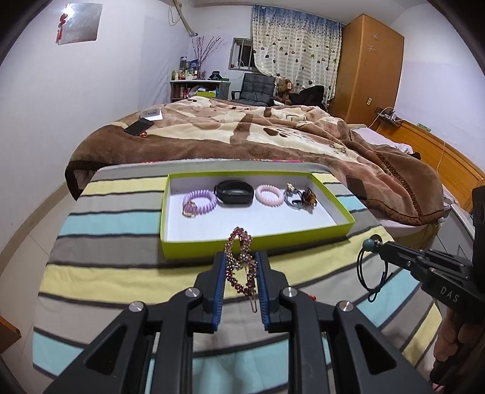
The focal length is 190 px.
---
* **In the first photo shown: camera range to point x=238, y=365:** 4.8 in
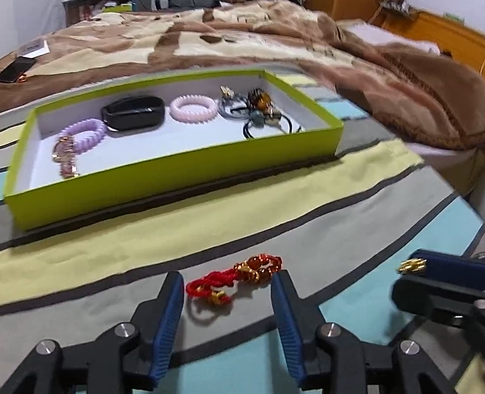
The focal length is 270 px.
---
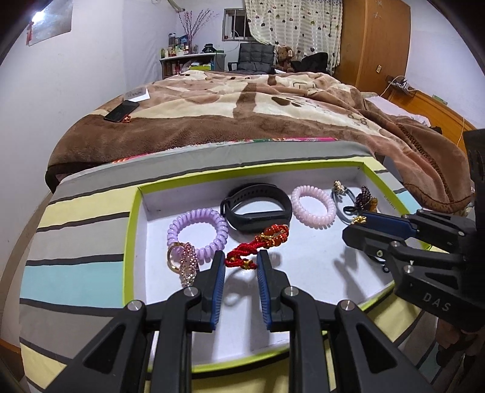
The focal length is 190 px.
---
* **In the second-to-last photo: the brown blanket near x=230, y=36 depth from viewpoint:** 32.9 in
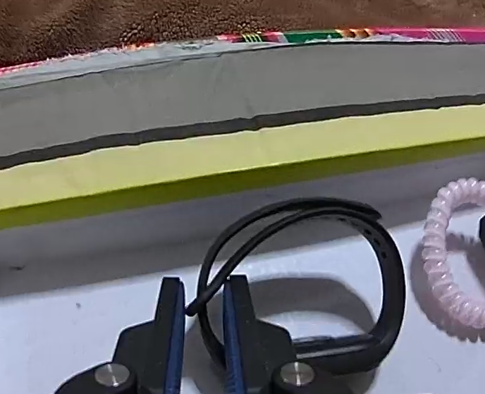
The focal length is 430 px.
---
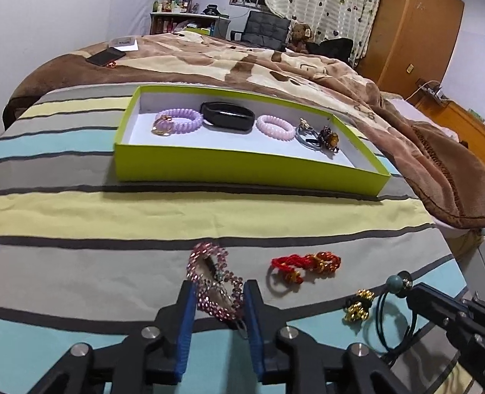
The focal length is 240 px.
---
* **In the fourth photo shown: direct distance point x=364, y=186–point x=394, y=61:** 4.4 in
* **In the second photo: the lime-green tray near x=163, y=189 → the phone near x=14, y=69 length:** 31.5 in
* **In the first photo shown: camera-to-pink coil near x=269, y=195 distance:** 13.0 in
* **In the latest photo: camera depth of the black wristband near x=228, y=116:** 10.0 in
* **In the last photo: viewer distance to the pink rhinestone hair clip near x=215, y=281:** 4.9 in
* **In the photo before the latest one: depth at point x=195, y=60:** 8.3 in
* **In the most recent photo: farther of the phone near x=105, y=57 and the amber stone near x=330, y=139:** The phone
